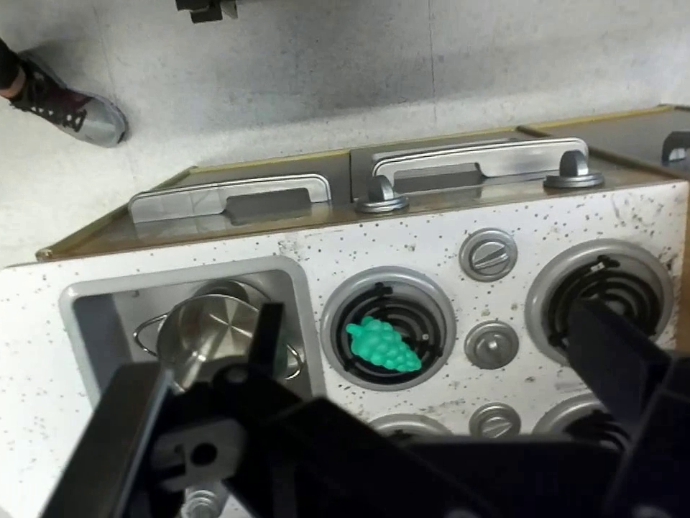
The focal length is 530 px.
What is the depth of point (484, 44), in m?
0.963
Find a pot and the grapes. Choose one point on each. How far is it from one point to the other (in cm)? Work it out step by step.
Pot: at (203, 324), depth ≈ 55.8 cm
Grapes: at (382, 345), depth ≈ 47.4 cm
Gap across the image ≈ 18.3 cm
Depth gap = 55.8 − 47.4 = 8.4 cm
Distance = √(gap across the image² + depth gap²) = √(18.3² + 8.4²) = 20.1 cm
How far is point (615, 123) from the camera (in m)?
0.868
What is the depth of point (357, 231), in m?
0.494
